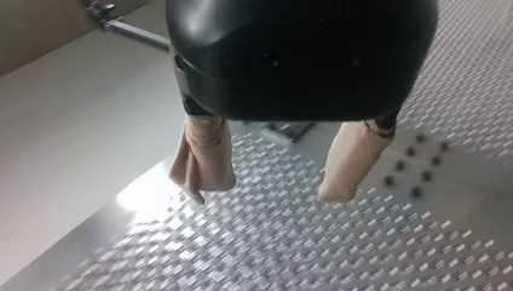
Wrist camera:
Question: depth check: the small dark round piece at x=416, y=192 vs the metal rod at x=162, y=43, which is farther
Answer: metal rod

